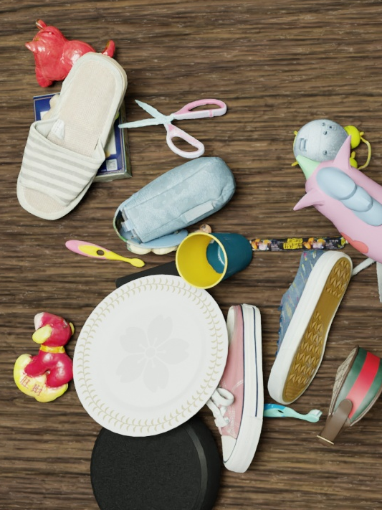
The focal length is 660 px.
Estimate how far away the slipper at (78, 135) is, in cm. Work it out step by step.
Edges: (96, 52), (43, 219)
Actual size across the view ~ 25.9 cm
Size in the image = sqrt((96 - 43)**2 + (219 - 52)**2) = 175 px
Depth = focal length * actual size / size in the image = 660 * 25.9 / 175 = 97.7 cm
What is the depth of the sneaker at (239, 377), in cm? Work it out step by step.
Edges: (242, 304), (241, 472)
Actual size across the view ~ 24.3 cm
Size in the image = sqrt((242 - 241)**2 + (472 - 304)**2) = 168 px
Depth = focal length * actual size / size in the image = 660 * 24.3 / 168 = 95.5 cm
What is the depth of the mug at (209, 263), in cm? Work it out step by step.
Edges: (175, 257), (252, 257)
Actual size across the view ~ 11.1 cm
Size in the image = 252 - 175 = 77 px
Depth = focal length * actual size / size in the image = 660 * 11.1 / 77 = 95.1 cm
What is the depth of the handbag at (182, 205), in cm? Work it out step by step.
Edges: (127, 246), (228, 167)
Actual size across the view ~ 19.2 cm
Size in the image = sqrt((228 - 127)**2 + (246 - 167)**2) = 128 px
Depth = focal length * actual size / size in the image = 660 * 19.2 / 128 = 99.0 cm
